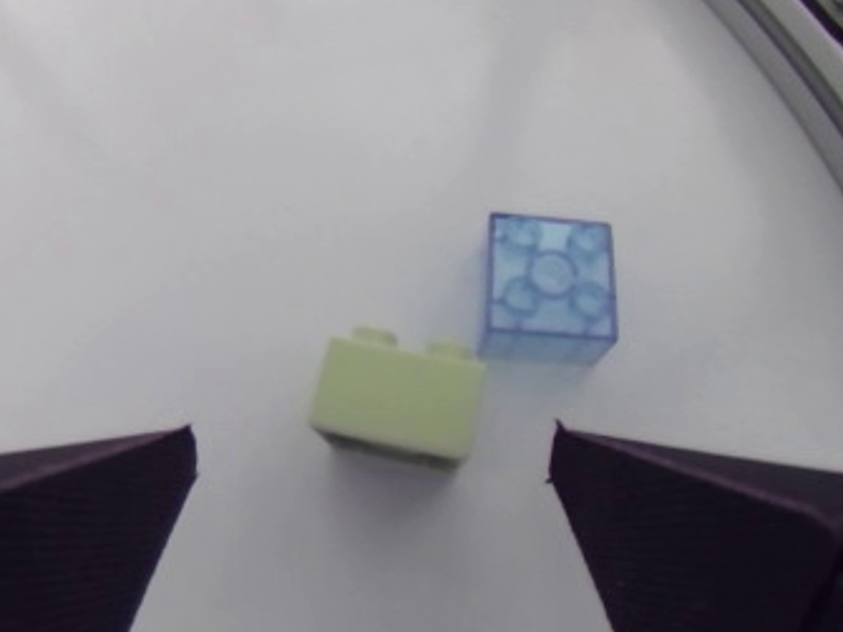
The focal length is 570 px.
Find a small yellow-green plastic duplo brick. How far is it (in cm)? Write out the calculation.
Position in the image: (398, 396)
Edges: (319, 379), (475, 409)
Apparent span = sqrt((475 - 319)**2 + (409 - 379)**2) = 159 px
Actual span ~ 3.1 cm
Depth = focal length * actual span / apparent span = 570 * 3.1 / 159 = 11.1 cm
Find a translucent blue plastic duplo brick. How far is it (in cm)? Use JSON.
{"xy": [549, 278], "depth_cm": 12.8}
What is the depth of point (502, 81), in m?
0.177
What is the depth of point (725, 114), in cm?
16.8
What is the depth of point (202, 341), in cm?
14.9
